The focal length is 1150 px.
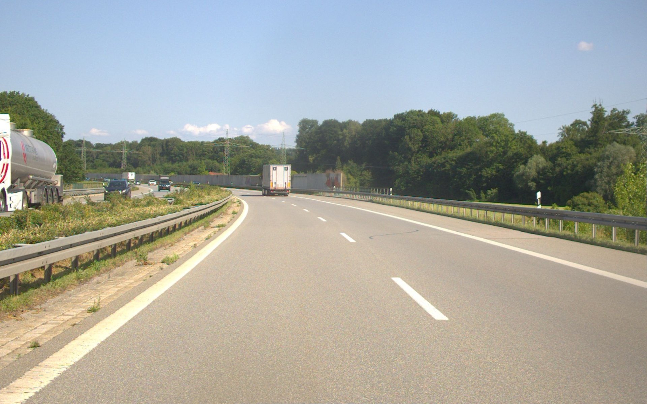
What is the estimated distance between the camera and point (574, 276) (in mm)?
18899

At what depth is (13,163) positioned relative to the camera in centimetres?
4157

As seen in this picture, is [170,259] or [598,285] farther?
[170,259]

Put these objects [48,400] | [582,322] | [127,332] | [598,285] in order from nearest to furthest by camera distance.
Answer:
[48,400]
[127,332]
[582,322]
[598,285]

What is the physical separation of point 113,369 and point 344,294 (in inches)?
261

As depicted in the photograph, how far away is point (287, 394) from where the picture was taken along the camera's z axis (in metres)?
8.36

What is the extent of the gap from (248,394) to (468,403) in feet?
5.11

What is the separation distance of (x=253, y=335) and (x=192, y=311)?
218 centimetres

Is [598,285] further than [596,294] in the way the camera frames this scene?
Yes

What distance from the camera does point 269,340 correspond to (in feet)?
36.5

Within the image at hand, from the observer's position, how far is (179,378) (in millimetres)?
8959

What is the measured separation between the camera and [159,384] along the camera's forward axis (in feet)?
28.4

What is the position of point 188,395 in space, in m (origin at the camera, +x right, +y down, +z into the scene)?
(-0.95, 1.40, 8.25)

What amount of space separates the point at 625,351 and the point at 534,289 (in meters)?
6.25

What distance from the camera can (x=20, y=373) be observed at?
9216 mm

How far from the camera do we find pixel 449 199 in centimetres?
6385

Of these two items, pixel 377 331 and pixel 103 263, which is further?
pixel 103 263

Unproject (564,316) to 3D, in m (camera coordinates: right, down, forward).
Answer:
(2.79, 1.36, 13.28)

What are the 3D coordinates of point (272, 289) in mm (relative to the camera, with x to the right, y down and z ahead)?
(-708, 1310, 16582)

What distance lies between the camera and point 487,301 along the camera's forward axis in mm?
14946

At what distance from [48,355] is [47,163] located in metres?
39.3

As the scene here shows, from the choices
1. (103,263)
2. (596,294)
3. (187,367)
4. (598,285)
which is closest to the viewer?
(187,367)

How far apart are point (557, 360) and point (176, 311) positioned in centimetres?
538
